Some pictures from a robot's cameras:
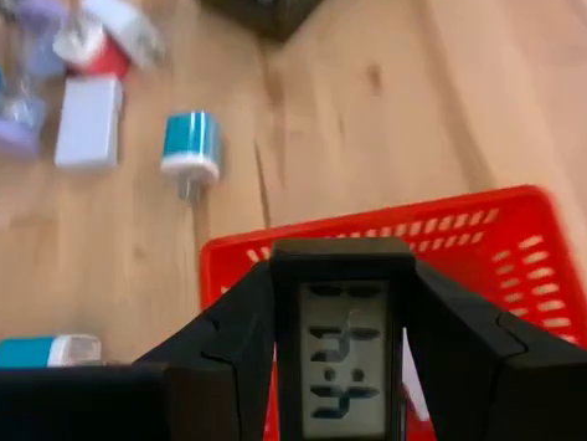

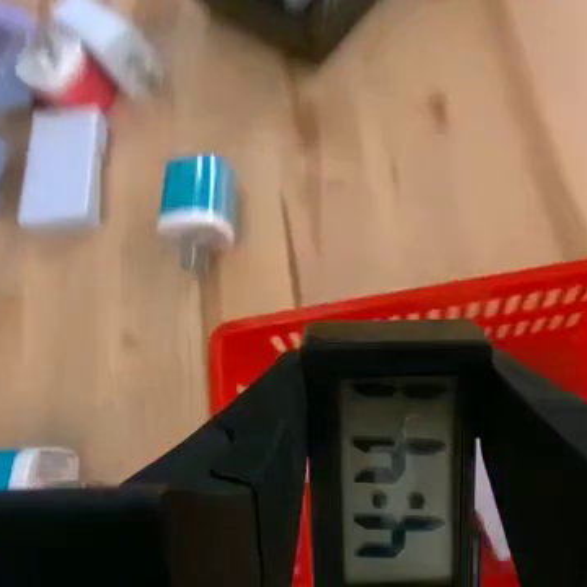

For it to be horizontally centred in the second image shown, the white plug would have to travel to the right.
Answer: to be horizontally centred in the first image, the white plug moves right.
